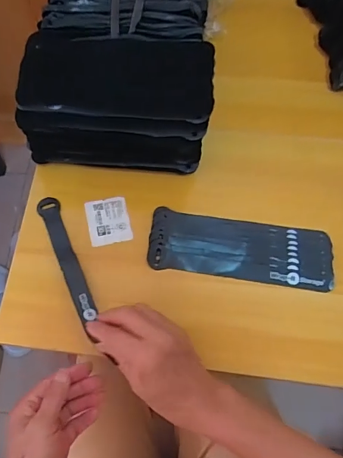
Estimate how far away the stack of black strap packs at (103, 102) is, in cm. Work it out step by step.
Edge pixels: (16, 102), (213, 102)
True size ≈ 22.8 cm
Size in pixels = 213 - 16 = 197 px
Focal length ≈ 390 px
Distance = focal length × true size / size in pixels = 390 × 22.8 / 197 = 45.1 cm
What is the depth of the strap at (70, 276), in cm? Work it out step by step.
Edge pixels: (44, 198), (94, 342)
True size ≈ 16.9 cm
Size in pixels = √((94 - 44)² + (342 - 198)²) = 152 px
Distance = focal length × true size / size in pixels = 390 × 16.9 / 152 = 43.4 cm
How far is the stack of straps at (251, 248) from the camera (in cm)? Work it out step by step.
Edge pixels: (148, 236), (333, 261)
True size ≈ 20.9 cm
Size in pixels = √((333 - 148)² + (261 - 236)²) = 187 px
Distance = focal length × true size / size in pixels = 390 × 20.9 / 187 = 43.6 cm
